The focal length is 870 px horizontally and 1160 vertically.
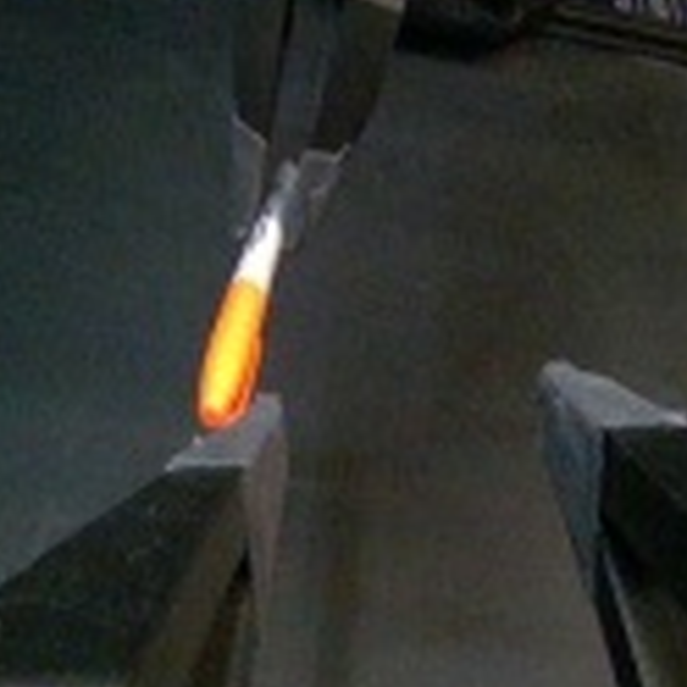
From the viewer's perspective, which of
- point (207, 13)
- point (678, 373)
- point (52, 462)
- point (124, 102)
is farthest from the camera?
point (207, 13)

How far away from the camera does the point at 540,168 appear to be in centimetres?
57.3

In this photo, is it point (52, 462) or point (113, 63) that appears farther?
point (113, 63)

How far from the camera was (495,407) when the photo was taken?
1.490 ft

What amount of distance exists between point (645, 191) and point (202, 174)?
11.56 inches

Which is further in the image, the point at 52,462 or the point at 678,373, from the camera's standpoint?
the point at 678,373

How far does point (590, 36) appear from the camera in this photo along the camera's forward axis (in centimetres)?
67.4

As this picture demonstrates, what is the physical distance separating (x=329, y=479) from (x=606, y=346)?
7.01 inches

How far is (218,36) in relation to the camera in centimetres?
61.4

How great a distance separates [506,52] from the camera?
2.130 feet

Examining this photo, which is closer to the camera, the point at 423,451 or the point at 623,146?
the point at 423,451

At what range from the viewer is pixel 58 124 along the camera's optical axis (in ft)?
1.772

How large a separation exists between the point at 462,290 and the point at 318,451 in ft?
0.413

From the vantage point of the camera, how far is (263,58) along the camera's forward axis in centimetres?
28.5

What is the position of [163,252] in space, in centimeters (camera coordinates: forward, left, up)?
(48.8, 10.0, 3.9)

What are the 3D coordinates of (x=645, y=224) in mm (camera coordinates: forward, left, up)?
(554, -197, 58)

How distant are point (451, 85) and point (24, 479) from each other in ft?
1.184

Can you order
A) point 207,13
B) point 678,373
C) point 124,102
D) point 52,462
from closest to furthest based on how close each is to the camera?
point 52,462 < point 678,373 < point 124,102 < point 207,13

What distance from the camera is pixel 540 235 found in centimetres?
53.5

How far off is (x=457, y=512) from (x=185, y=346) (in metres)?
0.152

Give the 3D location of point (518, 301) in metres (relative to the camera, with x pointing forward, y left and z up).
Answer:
(0.499, -0.101, 0.018)

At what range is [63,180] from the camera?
51.1cm

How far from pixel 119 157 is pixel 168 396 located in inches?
5.88
